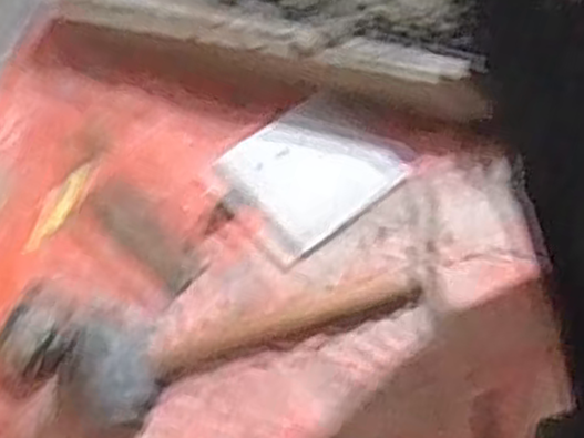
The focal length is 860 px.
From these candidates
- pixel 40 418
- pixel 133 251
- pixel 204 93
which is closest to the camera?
pixel 40 418

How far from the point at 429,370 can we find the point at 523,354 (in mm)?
89

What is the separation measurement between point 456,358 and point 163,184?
35.4 centimetres

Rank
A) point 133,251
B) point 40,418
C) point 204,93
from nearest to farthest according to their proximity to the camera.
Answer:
point 40,418, point 133,251, point 204,93

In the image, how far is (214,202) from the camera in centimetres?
91.5

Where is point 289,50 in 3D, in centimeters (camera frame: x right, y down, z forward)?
(-0.2, -18.1, 91.4)

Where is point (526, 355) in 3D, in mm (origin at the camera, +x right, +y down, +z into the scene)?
(220, 126, 803)

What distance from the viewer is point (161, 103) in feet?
3.188

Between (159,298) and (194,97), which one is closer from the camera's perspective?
(159,298)

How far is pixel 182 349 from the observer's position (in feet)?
2.646

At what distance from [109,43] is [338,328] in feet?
1.337

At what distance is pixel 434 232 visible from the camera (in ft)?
2.921

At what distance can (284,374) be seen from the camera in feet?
2.692

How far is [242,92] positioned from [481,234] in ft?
1.018

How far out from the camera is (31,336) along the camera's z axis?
0.806 meters

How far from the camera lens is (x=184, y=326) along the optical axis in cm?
85.5

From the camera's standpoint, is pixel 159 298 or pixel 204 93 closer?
pixel 159 298

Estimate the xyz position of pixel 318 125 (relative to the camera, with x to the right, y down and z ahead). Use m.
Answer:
(0.031, -0.105, 0.959)

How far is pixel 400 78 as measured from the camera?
91.4 centimetres

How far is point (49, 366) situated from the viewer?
806mm

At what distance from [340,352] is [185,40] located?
37.4 centimetres

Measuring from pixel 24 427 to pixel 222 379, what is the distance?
18.4 centimetres
